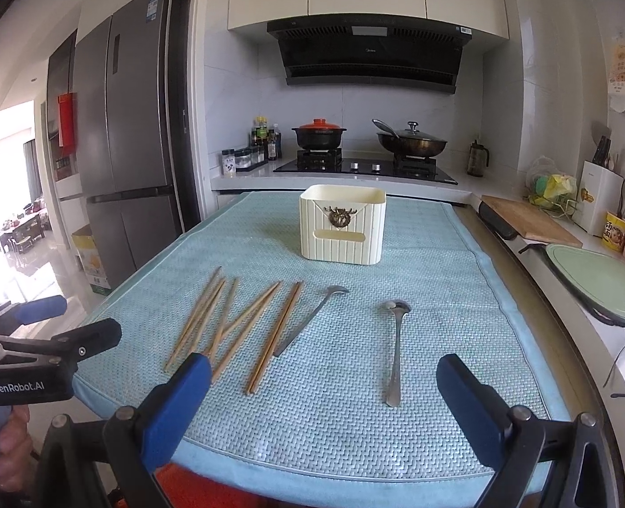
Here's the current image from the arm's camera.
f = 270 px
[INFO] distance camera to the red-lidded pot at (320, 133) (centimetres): 113
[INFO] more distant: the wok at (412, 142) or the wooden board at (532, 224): wok
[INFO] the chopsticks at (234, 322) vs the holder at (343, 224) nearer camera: chopsticks
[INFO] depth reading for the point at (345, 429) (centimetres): 23
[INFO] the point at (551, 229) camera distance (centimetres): 51
